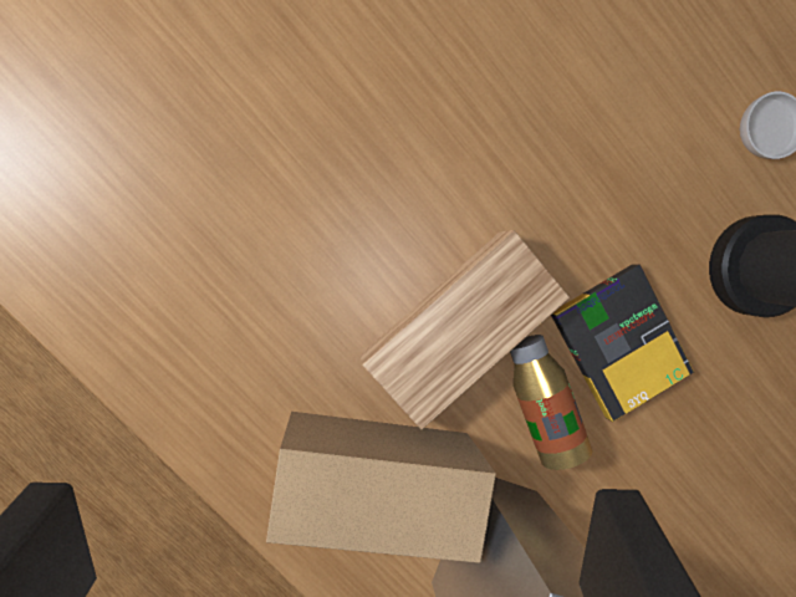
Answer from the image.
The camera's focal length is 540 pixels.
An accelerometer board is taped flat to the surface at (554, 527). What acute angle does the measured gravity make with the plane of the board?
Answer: 0°.
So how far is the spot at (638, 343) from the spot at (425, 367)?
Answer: 192 millimeters.
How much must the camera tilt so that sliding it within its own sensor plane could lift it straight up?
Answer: 82°.
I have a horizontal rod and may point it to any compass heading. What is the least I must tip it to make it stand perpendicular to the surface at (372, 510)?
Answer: 90°.
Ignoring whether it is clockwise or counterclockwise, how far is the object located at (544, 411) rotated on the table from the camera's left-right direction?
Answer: 69°.
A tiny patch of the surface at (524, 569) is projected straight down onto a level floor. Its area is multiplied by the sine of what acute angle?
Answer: 0°.
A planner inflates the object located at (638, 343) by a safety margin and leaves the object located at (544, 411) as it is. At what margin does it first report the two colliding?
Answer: 19 millimeters.
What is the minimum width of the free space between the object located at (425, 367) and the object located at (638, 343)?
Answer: 12 millimeters.
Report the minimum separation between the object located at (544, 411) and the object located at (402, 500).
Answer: 48 millimeters.
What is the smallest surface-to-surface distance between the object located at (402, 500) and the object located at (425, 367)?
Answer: 10 millimeters.
